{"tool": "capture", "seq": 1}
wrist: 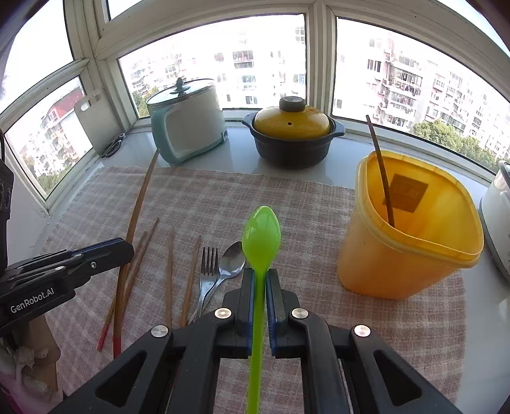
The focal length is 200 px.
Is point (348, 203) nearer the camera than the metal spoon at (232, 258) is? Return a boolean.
False
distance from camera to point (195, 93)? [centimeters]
35.1 centimetres
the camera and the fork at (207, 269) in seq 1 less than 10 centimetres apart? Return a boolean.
False
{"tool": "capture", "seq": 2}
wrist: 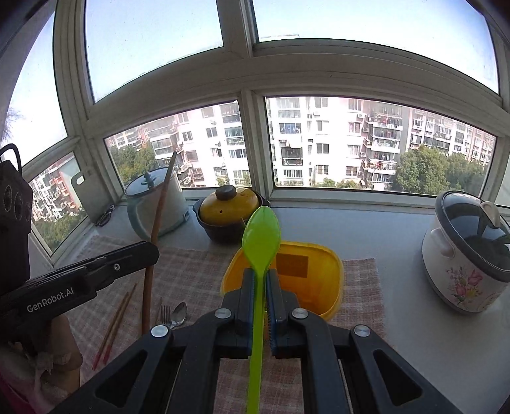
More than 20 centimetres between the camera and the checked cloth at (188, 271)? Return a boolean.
True
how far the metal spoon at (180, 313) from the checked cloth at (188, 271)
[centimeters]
10.9 centimetres
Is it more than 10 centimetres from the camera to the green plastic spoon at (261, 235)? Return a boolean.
True
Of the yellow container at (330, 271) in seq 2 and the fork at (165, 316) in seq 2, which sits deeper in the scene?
The fork
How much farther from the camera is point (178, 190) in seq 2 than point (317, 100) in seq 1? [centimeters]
14.2 centimetres
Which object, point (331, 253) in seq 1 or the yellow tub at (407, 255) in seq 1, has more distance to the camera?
Point (331, 253) in seq 1
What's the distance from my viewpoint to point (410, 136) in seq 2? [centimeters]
43.1 centimetres
